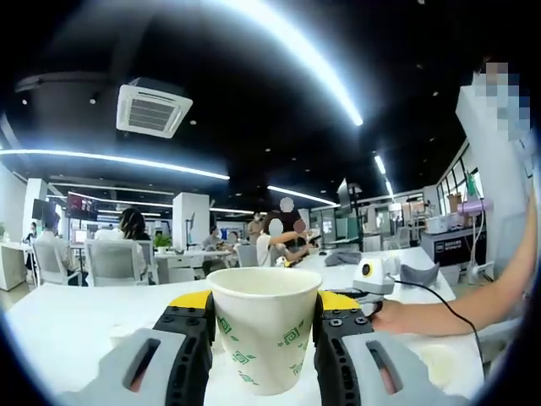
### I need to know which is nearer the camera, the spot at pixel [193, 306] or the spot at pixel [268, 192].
the spot at pixel [193, 306]

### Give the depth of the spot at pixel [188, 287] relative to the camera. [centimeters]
approximately 79.3 cm

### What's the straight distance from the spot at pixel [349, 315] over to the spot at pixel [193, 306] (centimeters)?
approximately 7.9 cm

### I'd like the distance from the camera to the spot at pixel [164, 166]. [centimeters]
approximately 328.4 cm

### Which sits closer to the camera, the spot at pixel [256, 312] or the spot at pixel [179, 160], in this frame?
the spot at pixel [256, 312]

